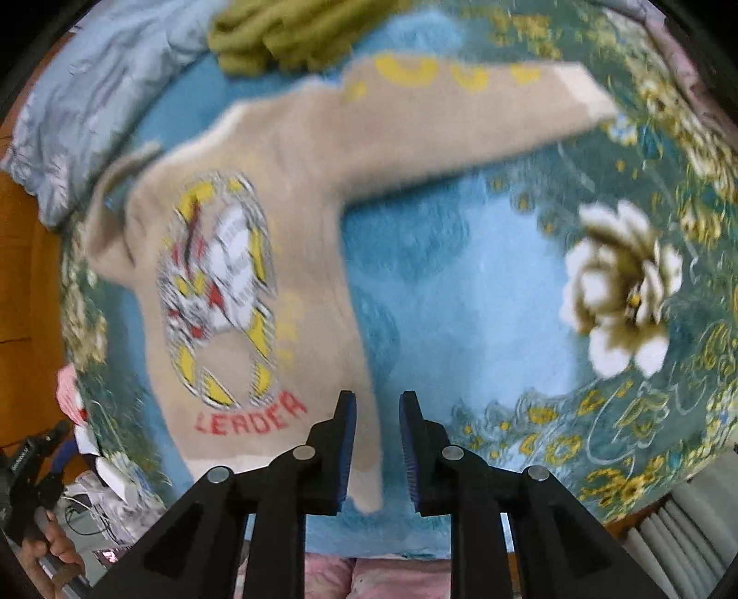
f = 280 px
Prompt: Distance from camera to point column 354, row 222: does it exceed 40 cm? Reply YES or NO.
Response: NO

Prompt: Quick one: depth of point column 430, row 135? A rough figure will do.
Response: The distance from the camera to point column 430, row 135 comes out to 21 cm.

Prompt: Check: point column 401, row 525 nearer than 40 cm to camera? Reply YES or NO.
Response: YES

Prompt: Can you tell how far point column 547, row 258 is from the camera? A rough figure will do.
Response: The estimated depth of point column 547, row 258 from the camera is 20 cm.

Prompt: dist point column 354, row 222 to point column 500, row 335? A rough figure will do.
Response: The straight-line distance between point column 354, row 222 and point column 500, row 335 is 15 cm.

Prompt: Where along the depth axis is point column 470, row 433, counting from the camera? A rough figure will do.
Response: The camera is separated from point column 470, row 433 by 23 cm.

